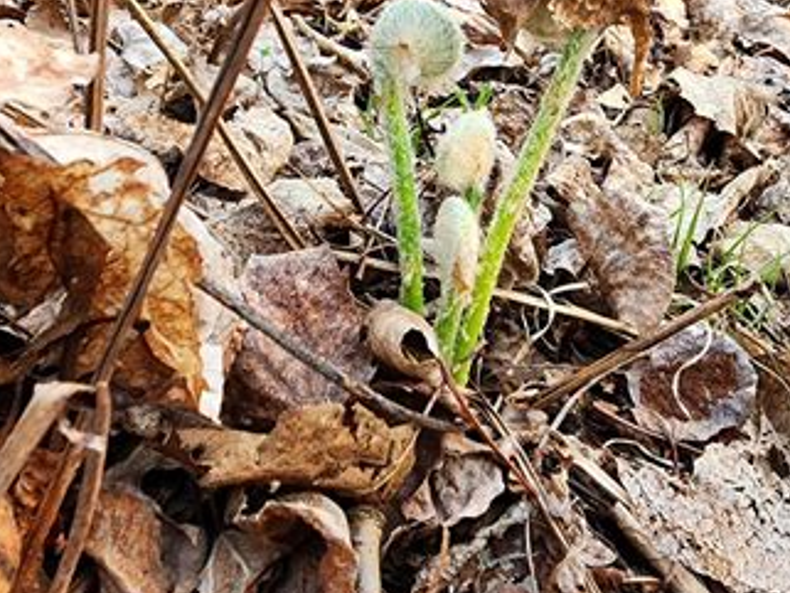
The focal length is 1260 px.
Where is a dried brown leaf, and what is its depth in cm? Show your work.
Location: (306, 451)
Edge pixels: (185, 451), (412, 449)
Span in the image = sqrt((412 - 185)^2 + (451 - 449)^2) = 227 px
True span ≈ 5.6 cm
Depth = focal length * true span / span in the image = 1260 * 5.6 / 227 = 31.1 cm
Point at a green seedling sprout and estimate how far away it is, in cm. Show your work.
Location: (520, 193)
Edge pixels: (456, 380), (582, 30)
Span in the image = sqrt((582 - 456)^2 + (380 - 30)^2) = 372 px
True span ≈ 10.2 cm
Depth = focal length * true span / span in the image = 1260 * 10.2 / 372 = 34.5 cm
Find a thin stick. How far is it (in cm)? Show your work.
Location: (641, 345)
Edge pixels: (532, 404), (756, 281)
Span in the image = sqrt((756 - 532)^2 + (404 - 281)^2) = 256 px
True span ≈ 7.4 cm
Depth = focal length * true span / span in the image = 1260 * 7.4 / 256 = 36.4 cm
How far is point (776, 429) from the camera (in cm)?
40.4
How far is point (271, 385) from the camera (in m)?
0.33
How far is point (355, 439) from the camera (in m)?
0.32
